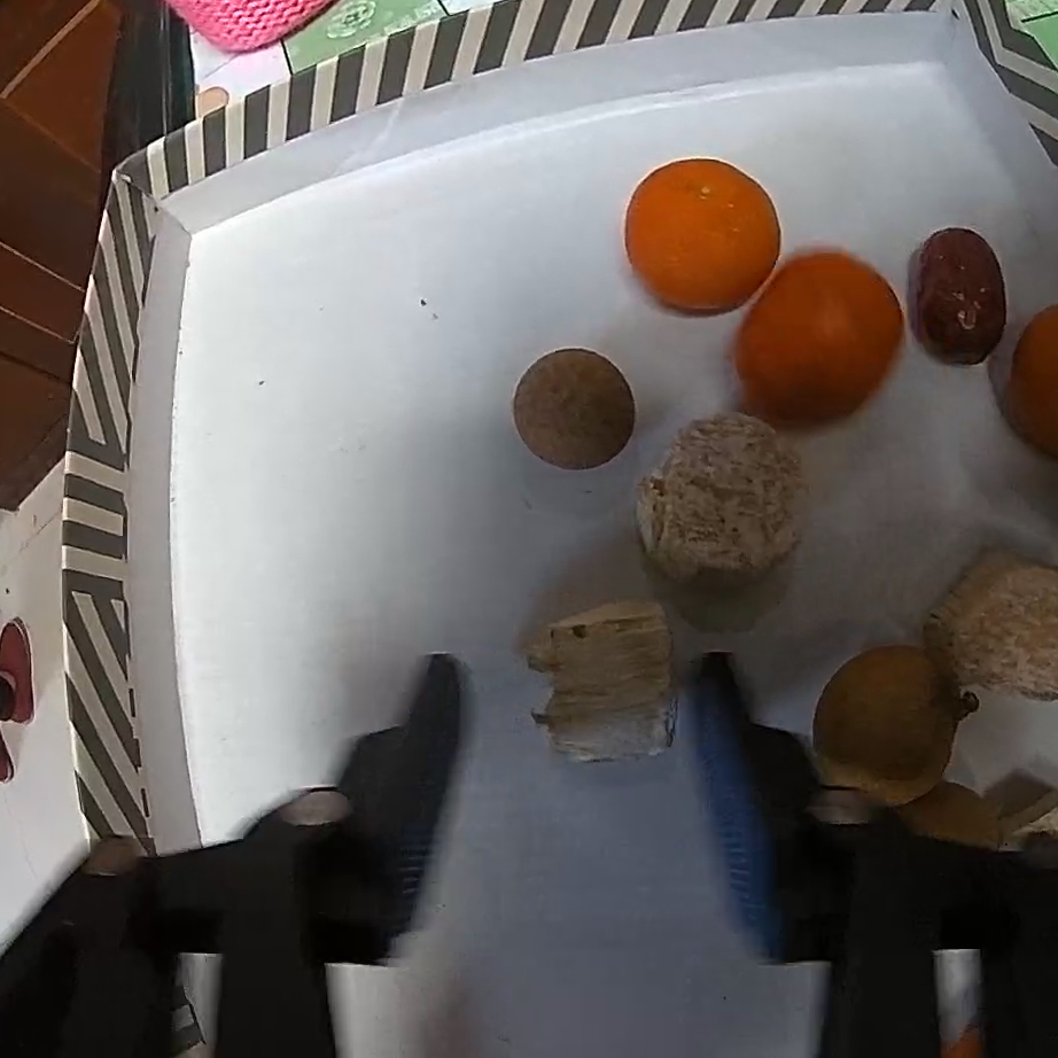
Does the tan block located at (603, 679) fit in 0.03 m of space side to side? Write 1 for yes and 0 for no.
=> 1
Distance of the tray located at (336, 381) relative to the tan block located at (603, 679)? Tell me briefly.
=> Approximately 0.093 m.
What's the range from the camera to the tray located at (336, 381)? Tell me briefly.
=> Roughly 0.155 m.
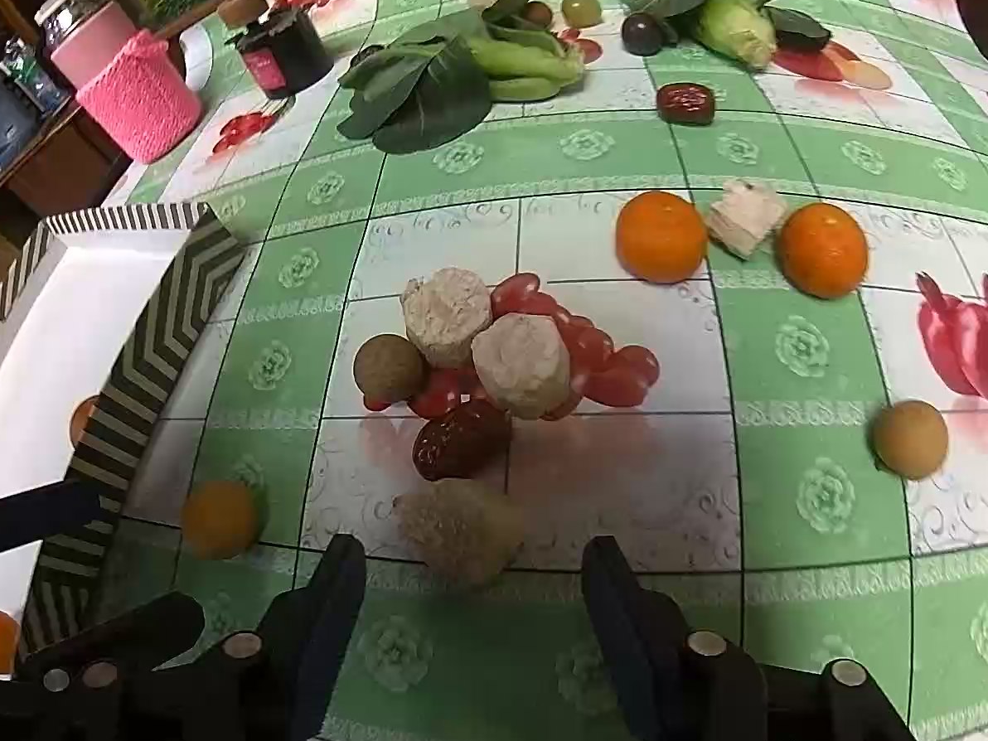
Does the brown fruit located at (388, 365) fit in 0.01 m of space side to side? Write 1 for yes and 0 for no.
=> 0
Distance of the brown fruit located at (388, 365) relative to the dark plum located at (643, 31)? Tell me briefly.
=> Approximately 0.233 m.
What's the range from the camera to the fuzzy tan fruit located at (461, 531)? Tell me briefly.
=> Roughly 0.128 m.
